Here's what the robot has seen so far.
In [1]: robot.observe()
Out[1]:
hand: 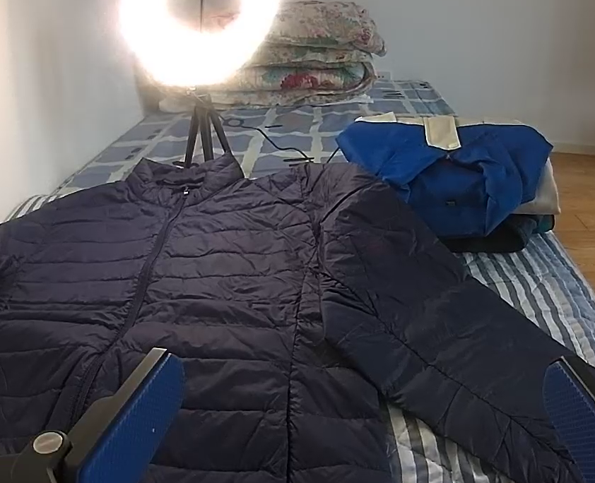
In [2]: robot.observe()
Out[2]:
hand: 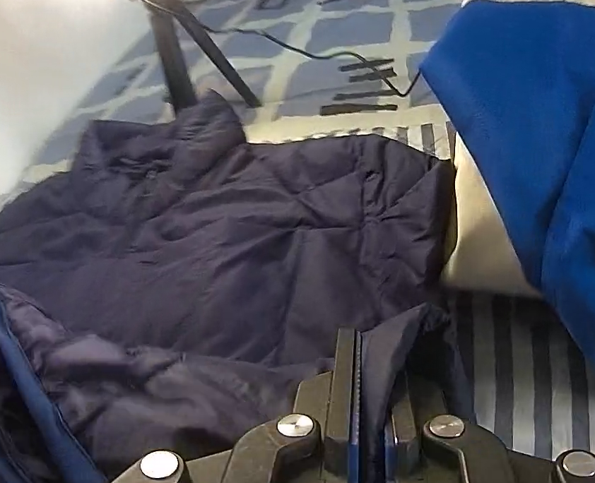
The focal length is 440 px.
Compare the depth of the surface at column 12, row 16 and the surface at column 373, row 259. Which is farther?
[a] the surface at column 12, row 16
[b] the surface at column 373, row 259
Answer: a
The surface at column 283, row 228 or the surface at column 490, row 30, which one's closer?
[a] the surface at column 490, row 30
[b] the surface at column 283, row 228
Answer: a
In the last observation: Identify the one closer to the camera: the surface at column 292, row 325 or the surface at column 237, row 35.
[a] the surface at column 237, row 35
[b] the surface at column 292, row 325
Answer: b
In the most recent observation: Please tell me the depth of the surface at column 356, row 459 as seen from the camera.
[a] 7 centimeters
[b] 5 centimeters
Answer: a
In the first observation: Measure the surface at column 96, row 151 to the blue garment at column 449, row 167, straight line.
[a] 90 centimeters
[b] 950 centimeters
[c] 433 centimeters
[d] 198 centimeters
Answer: a
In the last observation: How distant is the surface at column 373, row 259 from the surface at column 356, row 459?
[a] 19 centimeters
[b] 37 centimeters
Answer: a
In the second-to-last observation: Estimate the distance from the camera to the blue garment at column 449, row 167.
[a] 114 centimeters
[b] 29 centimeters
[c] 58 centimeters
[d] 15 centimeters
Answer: c
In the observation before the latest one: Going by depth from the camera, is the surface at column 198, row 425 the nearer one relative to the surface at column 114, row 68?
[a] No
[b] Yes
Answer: b
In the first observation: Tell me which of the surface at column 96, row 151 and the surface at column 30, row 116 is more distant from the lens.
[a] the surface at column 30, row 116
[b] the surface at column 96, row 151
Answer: b
